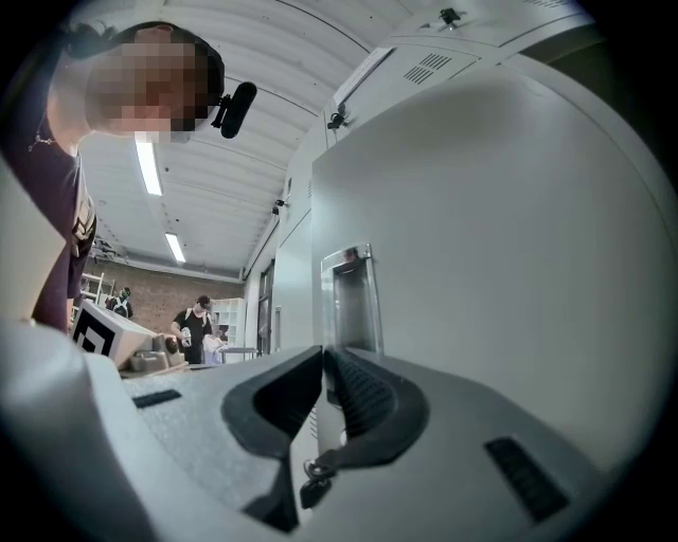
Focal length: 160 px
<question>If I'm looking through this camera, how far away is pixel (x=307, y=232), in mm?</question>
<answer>~304 mm</answer>
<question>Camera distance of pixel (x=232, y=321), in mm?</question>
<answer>~3281 mm</answer>
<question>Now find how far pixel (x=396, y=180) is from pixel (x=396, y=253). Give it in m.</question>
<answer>~0.059 m</answer>
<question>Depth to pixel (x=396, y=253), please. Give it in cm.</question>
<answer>~10.2 cm</answer>
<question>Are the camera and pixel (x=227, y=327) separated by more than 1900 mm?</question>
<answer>yep</answer>
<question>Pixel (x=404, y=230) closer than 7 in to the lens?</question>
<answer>yep</answer>
